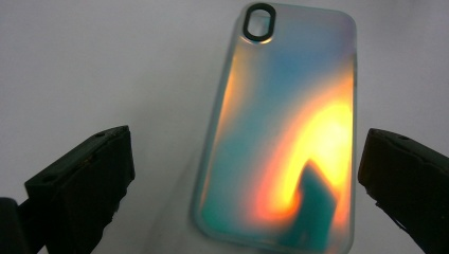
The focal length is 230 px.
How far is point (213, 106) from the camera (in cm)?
13.8
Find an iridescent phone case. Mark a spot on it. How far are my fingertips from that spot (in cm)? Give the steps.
Where the fingertips would meet: at (244, 142), depth: about 11.4 cm
Iridescent phone case: at (273, 203), depth: about 11.9 cm
Ahead = object depth - fingertip depth = 11.9 - 11.4 = 0.5 cm
Right of the fingertips: about 1.6 cm
Down from the fingertips: about 3.2 cm
Total distance = sqrt(ahead^2 + right^2 + down^2) = sqrt(0.5^2 + 1.6^2 + 3.2^2) = 3.6 cm
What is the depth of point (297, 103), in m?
0.14
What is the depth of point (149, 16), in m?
0.16
